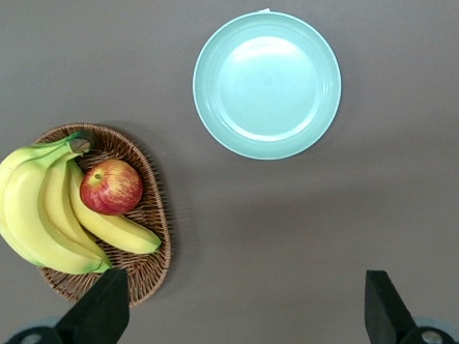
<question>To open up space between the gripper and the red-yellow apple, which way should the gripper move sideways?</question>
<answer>right</answer>
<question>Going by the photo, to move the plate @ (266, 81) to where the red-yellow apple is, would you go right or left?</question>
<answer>left</answer>
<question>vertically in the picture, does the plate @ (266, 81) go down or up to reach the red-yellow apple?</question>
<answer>down</answer>
